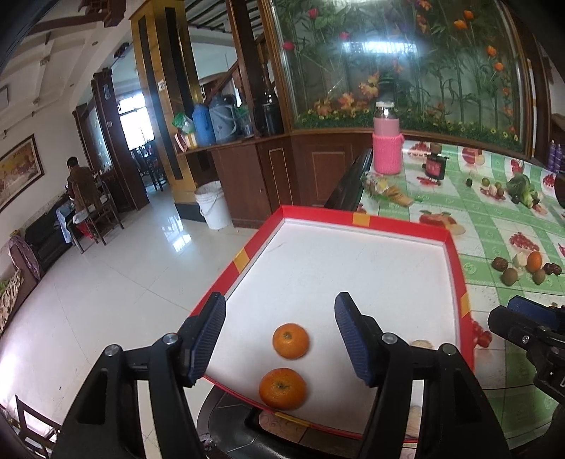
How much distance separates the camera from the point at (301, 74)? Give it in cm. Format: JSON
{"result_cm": 114.9}

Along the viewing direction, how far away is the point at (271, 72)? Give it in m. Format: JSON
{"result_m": 1.220}

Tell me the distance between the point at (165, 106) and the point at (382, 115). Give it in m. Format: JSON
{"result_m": 1.893}

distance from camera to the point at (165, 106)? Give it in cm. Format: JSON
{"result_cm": 148.6}

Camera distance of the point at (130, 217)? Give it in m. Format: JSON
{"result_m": 2.778}

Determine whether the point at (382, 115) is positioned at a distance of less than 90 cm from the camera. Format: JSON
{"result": true}

